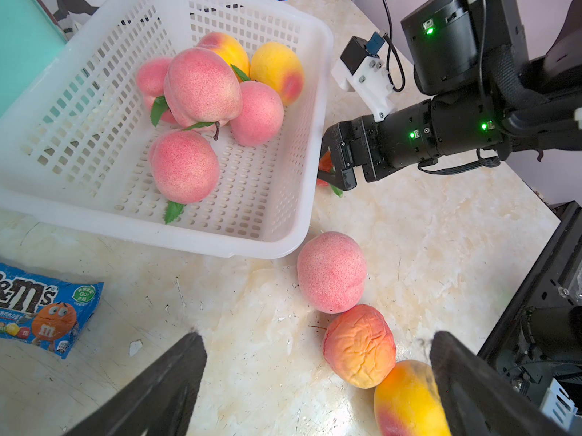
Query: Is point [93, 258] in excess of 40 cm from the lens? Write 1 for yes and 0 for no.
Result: 0
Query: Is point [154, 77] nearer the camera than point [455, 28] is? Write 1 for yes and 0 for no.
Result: 0
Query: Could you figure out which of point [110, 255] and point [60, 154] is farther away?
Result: Point [110, 255]
